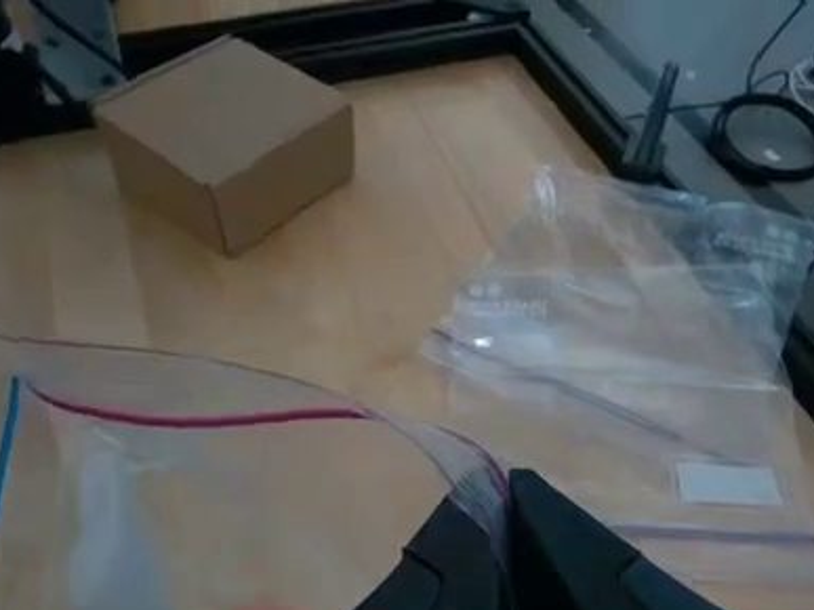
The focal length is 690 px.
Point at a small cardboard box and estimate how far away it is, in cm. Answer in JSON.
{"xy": [224, 127], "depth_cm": 37.1}
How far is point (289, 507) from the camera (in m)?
0.304
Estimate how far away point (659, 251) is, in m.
0.388
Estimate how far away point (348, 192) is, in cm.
42.4
